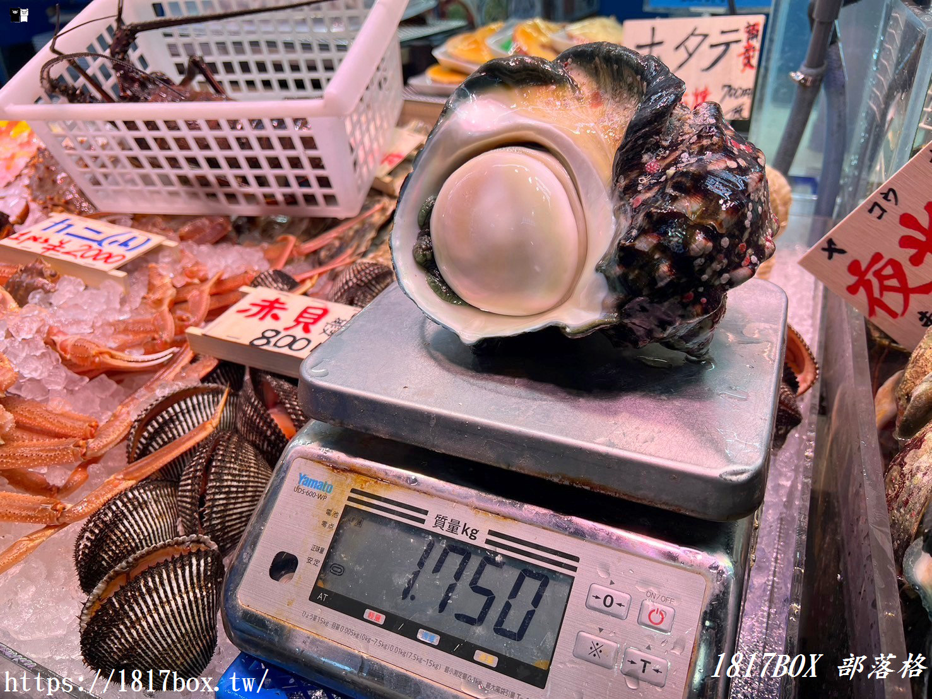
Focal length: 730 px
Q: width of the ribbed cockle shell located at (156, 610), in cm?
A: 8.9cm
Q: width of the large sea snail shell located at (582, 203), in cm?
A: 15.9cm
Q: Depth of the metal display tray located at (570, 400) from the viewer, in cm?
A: 33.3cm
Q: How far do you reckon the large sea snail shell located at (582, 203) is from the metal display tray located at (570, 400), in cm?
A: 8.8cm
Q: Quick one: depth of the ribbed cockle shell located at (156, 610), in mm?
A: 379mm
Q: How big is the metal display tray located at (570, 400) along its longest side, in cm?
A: 21.5cm
